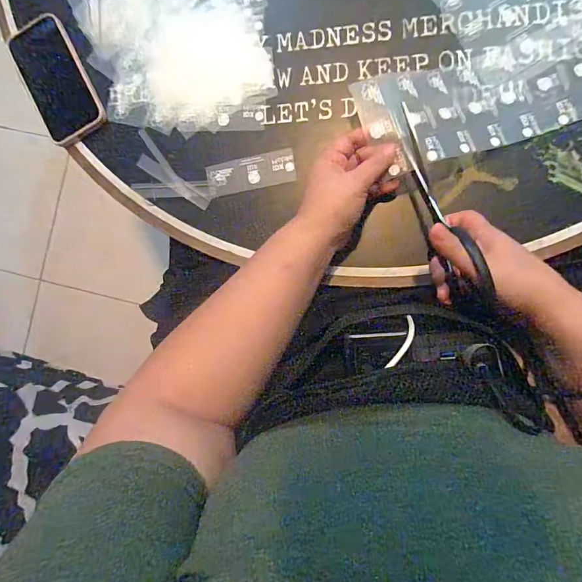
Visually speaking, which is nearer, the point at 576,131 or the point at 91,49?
the point at 576,131

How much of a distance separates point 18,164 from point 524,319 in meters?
1.709

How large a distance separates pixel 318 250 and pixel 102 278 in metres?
1.176

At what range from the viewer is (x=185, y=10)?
0.458 m

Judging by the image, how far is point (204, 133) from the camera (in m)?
0.451

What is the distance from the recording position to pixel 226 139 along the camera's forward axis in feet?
1.472

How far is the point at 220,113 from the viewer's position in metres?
0.450

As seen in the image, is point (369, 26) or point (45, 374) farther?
point (45, 374)

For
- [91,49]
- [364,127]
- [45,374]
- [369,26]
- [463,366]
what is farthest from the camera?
[45,374]

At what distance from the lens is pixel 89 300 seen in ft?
4.266

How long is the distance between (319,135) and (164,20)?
239 millimetres

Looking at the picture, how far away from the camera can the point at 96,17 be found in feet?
1.551

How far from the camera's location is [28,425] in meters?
0.817

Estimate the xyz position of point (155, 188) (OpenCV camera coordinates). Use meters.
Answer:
(-0.161, -0.122, 0.460)

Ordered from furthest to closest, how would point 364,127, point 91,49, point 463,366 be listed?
1. point 91,49
2. point 364,127
3. point 463,366

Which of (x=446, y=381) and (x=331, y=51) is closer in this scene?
(x=446, y=381)

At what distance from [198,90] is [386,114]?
224 mm

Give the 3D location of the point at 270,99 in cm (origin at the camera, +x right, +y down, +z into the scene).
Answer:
(-2.3, -21.9, 44.1)

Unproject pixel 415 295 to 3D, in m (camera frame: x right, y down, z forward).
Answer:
(0.121, 0.004, 0.378)

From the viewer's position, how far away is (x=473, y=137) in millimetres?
391

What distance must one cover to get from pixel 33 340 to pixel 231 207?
103.2cm

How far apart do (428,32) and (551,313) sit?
0.323 m

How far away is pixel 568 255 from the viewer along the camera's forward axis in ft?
1.277
